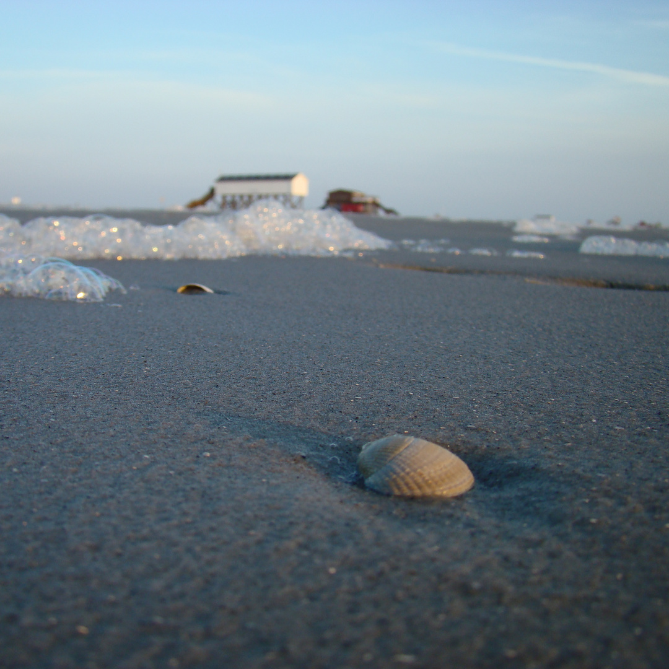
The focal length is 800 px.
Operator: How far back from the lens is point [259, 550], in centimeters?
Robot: 21.7 centimeters
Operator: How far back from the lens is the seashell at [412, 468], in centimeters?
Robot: 22.4 centimeters
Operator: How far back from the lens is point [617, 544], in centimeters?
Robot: 21.8 centimeters
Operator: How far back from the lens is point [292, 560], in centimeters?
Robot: 21.6 centimeters
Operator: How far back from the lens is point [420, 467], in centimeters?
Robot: 22.4 centimeters
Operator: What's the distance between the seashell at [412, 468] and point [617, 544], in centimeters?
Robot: 5.9 centimeters
